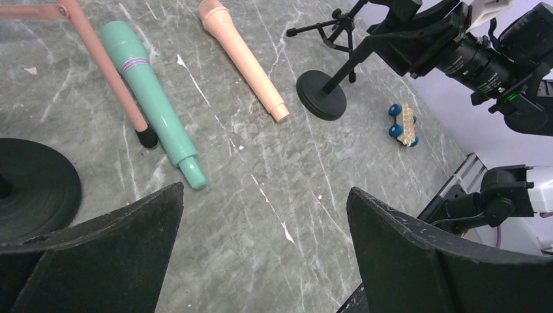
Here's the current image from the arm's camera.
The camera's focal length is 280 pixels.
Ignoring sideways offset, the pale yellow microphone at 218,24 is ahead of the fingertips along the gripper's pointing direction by 369 mm.
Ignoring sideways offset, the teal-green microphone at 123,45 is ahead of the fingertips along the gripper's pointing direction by 239 mm.
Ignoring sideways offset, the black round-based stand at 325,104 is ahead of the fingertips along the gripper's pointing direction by 326 mm.
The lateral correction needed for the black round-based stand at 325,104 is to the right.
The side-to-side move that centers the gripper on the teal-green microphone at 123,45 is 182 mm left.
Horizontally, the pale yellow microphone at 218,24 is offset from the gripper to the left.
